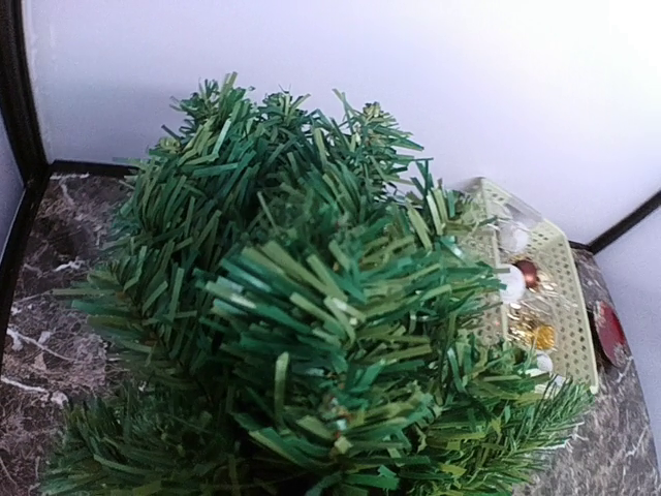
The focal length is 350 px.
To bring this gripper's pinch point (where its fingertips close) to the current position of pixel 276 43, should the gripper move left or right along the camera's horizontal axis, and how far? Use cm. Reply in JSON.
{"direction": "left", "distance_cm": 4.4}

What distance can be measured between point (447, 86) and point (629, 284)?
797 millimetres

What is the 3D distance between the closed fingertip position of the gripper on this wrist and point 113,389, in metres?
0.24

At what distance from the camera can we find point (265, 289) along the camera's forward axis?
0.07 metres

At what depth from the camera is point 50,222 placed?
0.940 ft

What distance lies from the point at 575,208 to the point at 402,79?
0.54m

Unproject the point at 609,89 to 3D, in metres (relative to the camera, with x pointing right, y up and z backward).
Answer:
(0.413, 0.229, -0.353)

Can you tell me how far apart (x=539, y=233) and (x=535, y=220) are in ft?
0.09

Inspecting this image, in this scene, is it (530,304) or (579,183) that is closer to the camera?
(530,304)

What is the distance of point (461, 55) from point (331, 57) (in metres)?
0.14

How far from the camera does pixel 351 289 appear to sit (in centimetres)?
6.6

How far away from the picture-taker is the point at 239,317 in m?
0.07

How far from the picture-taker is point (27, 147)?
0.950 ft

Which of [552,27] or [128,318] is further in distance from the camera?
[552,27]

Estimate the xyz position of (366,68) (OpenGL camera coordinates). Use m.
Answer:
(0.045, 0.182, -0.325)

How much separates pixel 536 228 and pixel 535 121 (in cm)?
19.6

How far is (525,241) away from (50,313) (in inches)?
24.50

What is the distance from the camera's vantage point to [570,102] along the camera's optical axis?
0.38 m

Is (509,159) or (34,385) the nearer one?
(34,385)

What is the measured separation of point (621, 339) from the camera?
57.3 cm

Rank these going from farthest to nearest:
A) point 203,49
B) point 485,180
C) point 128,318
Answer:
point 485,180, point 203,49, point 128,318

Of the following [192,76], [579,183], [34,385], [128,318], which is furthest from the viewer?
[579,183]

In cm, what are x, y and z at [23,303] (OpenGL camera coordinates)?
(-27.0, -4.9, -23.9)

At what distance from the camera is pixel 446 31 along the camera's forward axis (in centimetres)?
29.2

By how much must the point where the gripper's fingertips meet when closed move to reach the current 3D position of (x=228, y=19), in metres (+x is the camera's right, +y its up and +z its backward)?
(-0.084, 0.256, -0.166)

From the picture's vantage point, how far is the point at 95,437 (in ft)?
0.24

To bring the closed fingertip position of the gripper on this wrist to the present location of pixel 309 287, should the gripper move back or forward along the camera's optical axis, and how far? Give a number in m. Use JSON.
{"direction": "back", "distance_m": 0.025}
